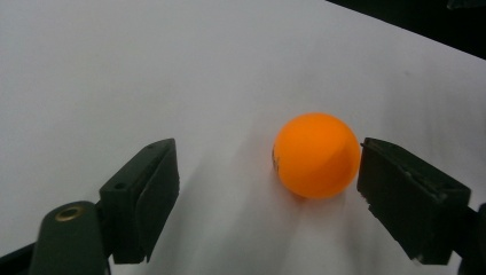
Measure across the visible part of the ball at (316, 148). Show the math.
True span ≈ 3.9 cm
Endpoints: (316, 112), (316, 198)
Span in the image = 198 - 112 = 86 px
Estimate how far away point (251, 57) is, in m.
0.192
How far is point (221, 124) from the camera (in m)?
0.148
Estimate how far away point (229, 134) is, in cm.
14.5
